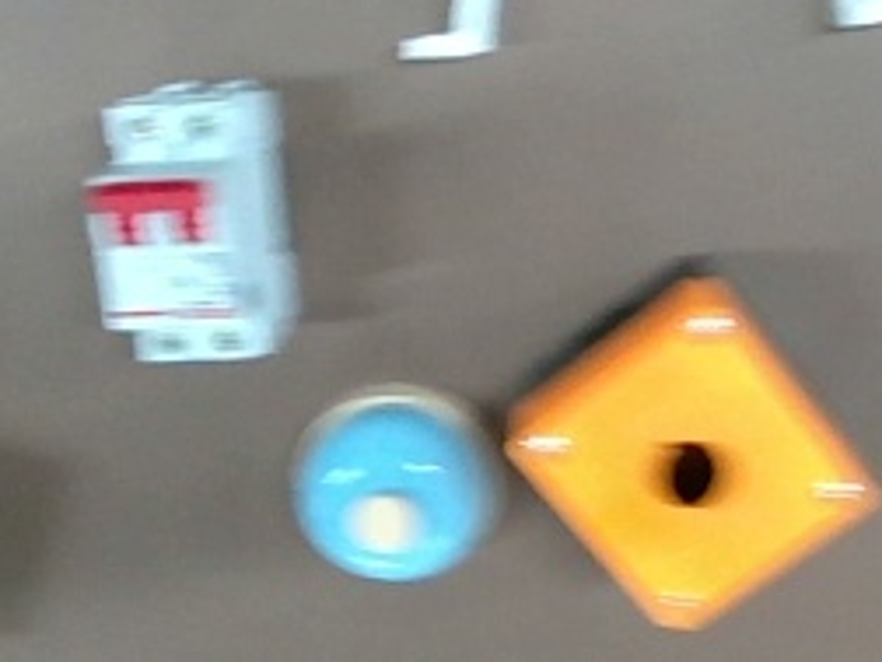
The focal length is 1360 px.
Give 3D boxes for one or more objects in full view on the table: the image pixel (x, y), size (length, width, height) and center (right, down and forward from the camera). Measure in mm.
white circuit breaker: [187, 222]; [78, 45, 70]; [-71, -33, 413] mm
blue round object: [397, 481]; [62, 57, 39]; [-13, 47, 448] mm

